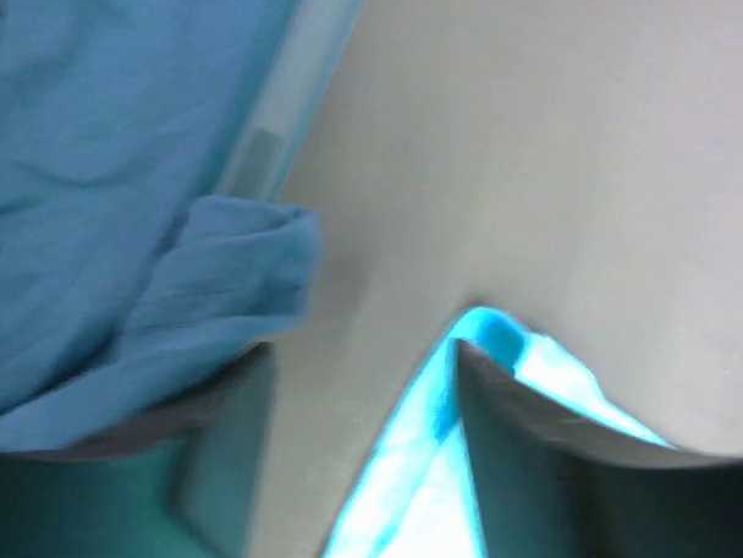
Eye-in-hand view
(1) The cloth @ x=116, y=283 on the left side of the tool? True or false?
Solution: True
